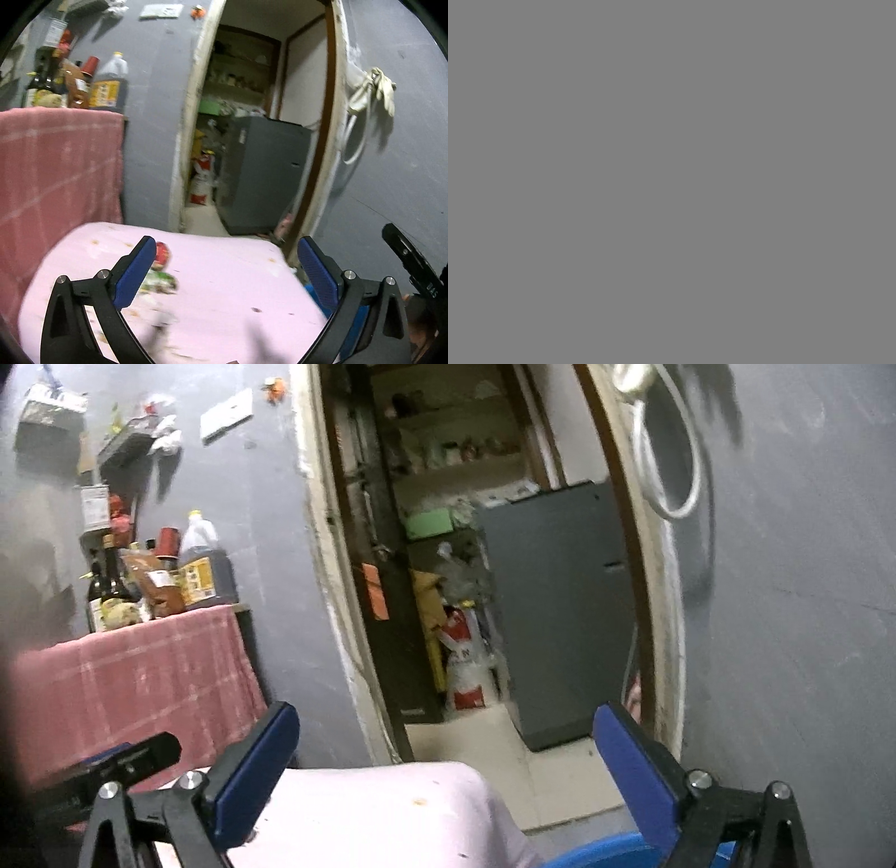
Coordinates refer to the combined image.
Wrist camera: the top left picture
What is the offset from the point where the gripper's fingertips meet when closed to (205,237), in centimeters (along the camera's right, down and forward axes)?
(-4.1, 7.2, 23.2)

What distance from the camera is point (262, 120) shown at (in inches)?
38.47

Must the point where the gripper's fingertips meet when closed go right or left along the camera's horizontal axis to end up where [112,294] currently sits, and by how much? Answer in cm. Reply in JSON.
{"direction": "left", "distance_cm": 4.8}

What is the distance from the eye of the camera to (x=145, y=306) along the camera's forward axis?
0.166 m

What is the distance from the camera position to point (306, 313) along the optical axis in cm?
18.1

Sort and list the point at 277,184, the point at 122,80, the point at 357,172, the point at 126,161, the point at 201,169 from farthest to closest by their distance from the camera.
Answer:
1. the point at 201,169
2. the point at 277,184
3. the point at 357,172
4. the point at 126,161
5. the point at 122,80

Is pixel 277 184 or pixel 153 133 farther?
pixel 277 184

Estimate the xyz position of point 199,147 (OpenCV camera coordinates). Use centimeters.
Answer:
(-24.0, -37.2, 154.2)

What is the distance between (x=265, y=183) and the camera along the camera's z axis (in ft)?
3.700

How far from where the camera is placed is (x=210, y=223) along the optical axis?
53.40 inches

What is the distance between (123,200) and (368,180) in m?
1.116

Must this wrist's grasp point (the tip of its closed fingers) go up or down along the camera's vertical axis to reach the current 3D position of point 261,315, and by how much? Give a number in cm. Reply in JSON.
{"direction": "down", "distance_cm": 13.9}

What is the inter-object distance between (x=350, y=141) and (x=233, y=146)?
804 mm

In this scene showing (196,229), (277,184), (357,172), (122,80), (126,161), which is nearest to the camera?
(122,80)

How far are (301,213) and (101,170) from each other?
97.4 cm

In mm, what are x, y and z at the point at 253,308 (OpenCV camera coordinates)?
(41, 168, 196)

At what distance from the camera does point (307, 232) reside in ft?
2.880

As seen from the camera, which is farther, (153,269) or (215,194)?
(215,194)

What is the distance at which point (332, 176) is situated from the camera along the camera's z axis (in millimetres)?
762

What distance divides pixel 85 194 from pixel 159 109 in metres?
0.392

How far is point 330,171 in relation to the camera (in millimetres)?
759

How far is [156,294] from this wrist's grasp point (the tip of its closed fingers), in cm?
16.3

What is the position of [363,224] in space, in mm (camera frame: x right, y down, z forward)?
(661, 173, 613)

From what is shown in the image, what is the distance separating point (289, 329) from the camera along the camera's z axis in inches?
6.19

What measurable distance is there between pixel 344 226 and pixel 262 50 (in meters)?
2.042

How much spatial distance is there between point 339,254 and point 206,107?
1.659 meters

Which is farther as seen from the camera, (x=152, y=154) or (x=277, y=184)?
(x=277, y=184)
